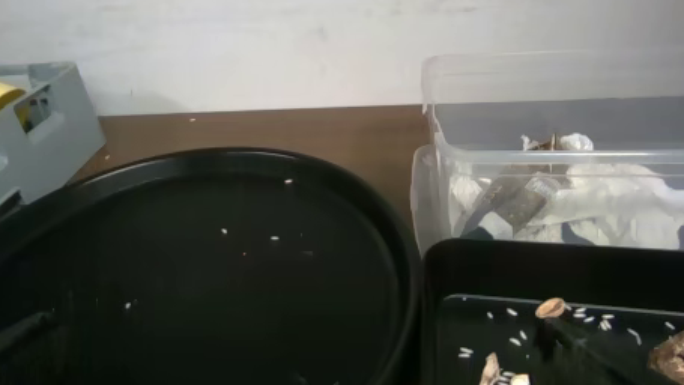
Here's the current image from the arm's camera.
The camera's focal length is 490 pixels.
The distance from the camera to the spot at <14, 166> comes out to forty-three centimetres.
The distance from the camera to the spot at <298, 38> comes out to fifty-eight centimetres.
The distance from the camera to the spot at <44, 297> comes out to thirty-five centimetres.
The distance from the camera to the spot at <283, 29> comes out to fifty-seven centimetres.
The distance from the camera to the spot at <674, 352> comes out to twenty-seven centimetres.
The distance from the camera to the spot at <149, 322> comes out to thirty-three centimetres.
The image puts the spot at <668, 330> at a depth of thirty-one centimetres.
